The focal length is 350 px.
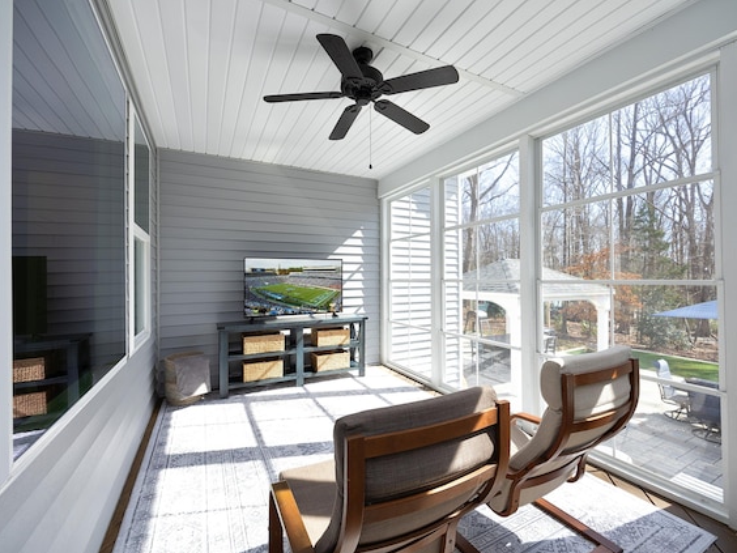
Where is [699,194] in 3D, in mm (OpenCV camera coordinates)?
(1917, -476, 2017)

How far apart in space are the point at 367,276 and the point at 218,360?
2282mm

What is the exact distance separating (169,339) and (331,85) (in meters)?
3.25

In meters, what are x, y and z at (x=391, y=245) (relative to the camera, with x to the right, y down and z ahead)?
(0.34, -0.46, 5.15)

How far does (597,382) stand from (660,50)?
6.73 ft

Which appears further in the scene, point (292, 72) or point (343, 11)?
point (292, 72)

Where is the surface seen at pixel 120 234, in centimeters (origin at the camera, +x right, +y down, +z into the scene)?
(-149, -25, 212)

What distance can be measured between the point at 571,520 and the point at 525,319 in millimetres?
1472

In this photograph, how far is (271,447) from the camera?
276cm

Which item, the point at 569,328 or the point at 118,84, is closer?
the point at 118,84

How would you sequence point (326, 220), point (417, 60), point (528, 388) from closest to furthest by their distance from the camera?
1. point (417, 60)
2. point (528, 388)
3. point (326, 220)

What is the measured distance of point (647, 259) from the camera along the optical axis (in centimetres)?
223

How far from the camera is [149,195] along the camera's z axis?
3.47 m

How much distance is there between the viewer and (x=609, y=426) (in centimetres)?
157

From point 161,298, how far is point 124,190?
212cm

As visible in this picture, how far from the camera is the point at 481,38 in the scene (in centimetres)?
221

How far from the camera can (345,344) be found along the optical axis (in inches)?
180

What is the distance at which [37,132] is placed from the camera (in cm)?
106

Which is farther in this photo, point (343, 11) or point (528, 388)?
point (528, 388)

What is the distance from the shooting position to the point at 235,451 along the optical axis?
2.69 m

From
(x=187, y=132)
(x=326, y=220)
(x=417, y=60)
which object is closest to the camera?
(x=417, y=60)

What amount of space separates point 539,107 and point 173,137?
3.60m

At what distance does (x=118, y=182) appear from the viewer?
2074 millimetres
